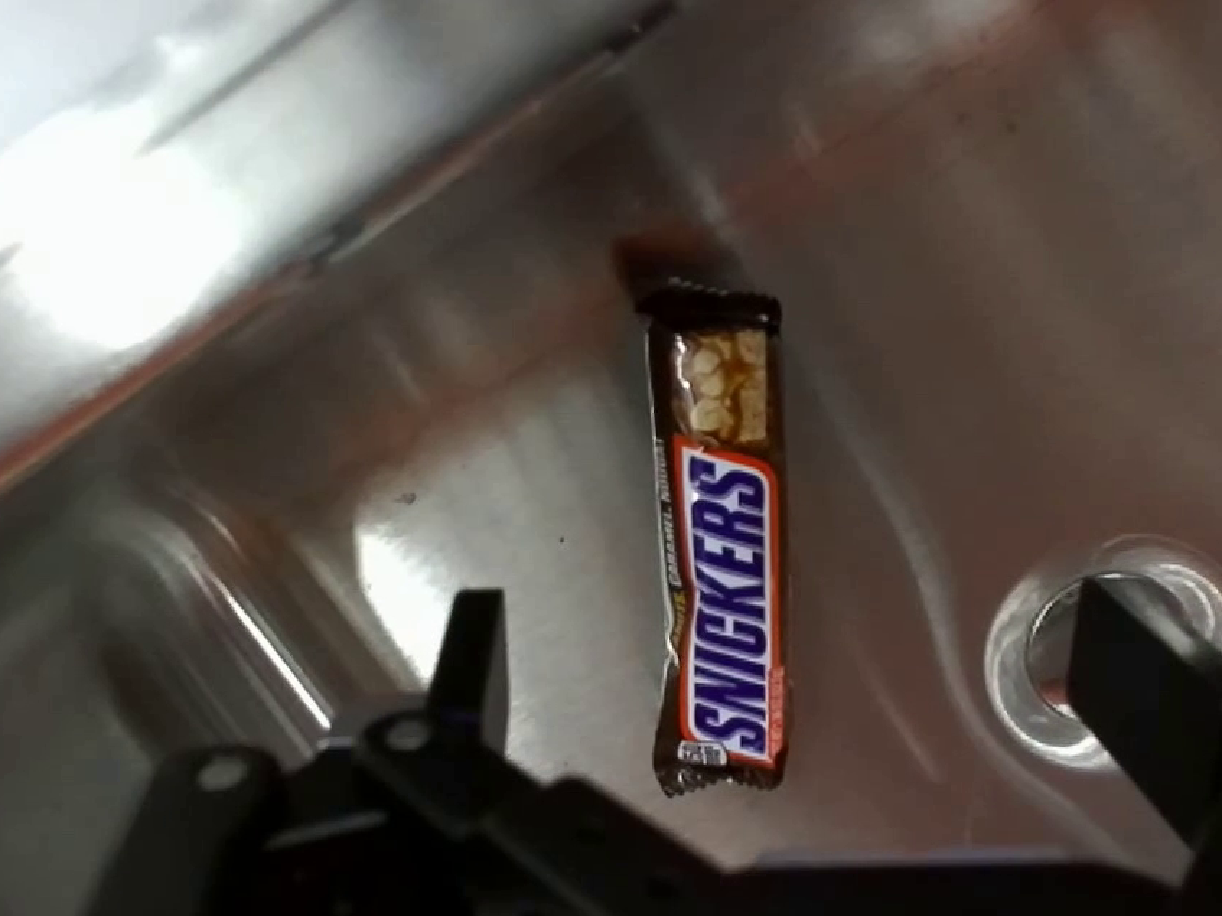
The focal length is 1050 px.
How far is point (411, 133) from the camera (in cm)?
14.5
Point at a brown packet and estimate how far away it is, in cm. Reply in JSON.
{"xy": [713, 331], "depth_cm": 24.2}
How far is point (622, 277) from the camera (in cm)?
26.0
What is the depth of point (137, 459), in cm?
24.7
